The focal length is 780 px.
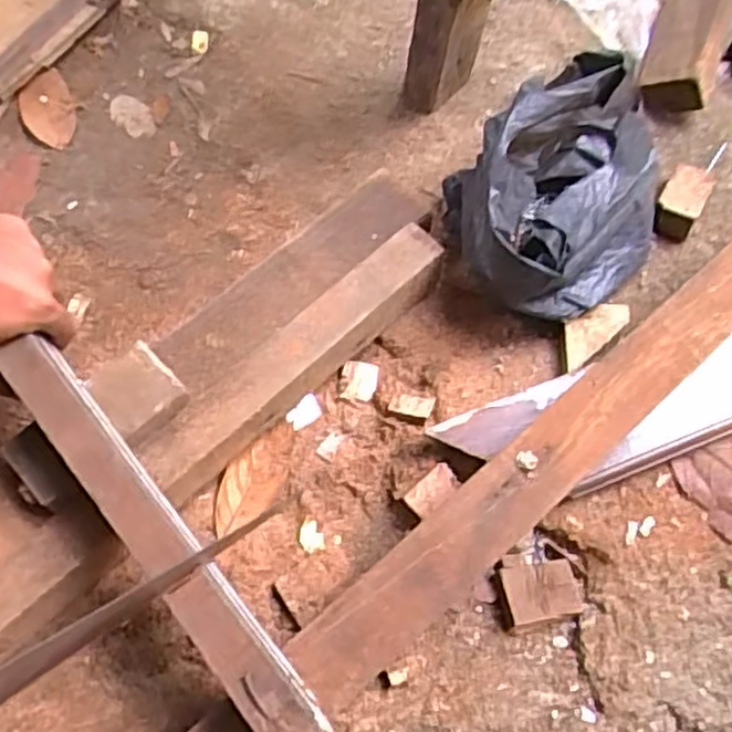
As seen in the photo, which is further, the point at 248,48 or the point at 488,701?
the point at 248,48

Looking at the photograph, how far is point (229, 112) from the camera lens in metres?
0.716

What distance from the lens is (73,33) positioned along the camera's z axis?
735 mm

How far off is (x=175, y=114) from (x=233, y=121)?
0.054m

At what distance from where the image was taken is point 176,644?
555mm

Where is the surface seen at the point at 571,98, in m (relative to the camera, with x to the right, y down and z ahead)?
(0.157, -0.204, 0.596)

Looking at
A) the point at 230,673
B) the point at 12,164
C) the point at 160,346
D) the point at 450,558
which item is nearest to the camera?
the point at 230,673

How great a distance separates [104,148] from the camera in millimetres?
702

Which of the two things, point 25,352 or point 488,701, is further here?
point 488,701

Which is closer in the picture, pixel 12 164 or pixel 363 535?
pixel 363 535

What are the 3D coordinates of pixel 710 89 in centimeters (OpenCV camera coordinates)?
(31.9, -25.6, 72.1)

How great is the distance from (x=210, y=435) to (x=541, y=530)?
0.261 metres

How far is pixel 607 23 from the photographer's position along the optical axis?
0.776 metres

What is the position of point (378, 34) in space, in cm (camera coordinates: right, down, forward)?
(1.2, -32.3, 76.1)

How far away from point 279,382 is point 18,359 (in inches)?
6.78

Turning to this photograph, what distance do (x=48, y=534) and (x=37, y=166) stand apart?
1.145 ft

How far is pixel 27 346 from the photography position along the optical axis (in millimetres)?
484

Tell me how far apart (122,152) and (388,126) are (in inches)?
9.57

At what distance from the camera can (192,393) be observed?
56.3 cm

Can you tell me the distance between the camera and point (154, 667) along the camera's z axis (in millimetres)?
552

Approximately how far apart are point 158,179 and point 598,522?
0.470 m

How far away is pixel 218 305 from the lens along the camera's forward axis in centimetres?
61.4

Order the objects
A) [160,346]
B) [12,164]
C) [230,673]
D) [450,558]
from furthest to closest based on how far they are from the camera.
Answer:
[12,164]
[160,346]
[450,558]
[230,673]
